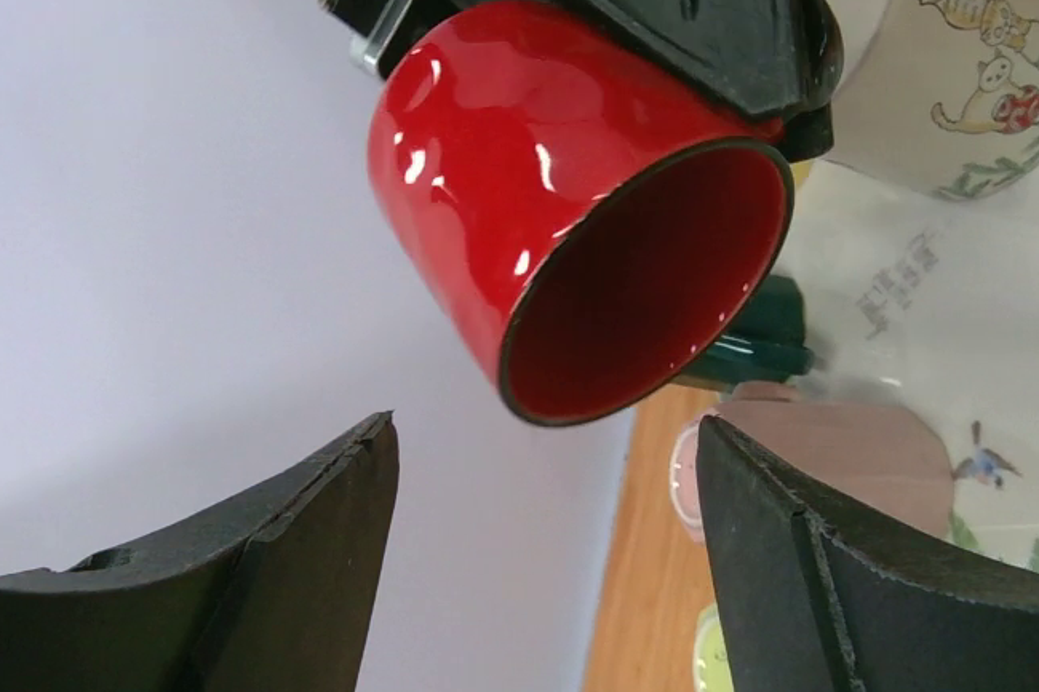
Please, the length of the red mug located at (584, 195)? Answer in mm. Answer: ~110 millimeters
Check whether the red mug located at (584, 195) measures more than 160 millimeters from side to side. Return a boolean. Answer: false
